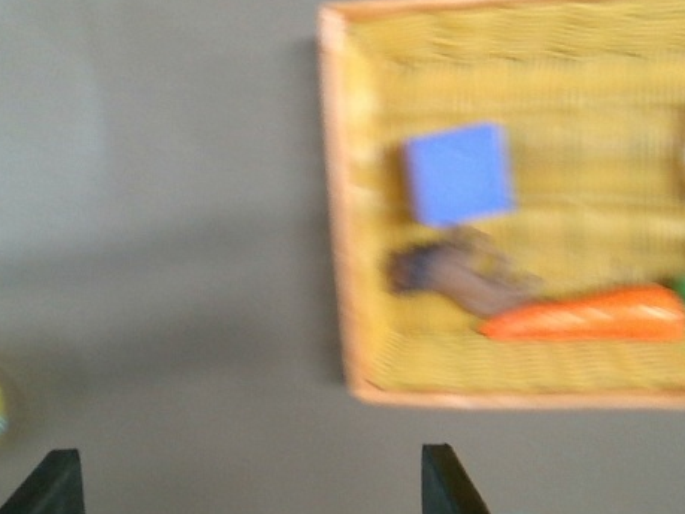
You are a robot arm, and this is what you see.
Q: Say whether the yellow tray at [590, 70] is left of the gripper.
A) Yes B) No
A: B
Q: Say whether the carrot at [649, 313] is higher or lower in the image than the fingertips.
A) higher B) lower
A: A
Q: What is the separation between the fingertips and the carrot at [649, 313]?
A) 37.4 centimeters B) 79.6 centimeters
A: A
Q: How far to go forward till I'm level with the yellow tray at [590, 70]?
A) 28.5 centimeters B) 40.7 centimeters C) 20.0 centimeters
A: A
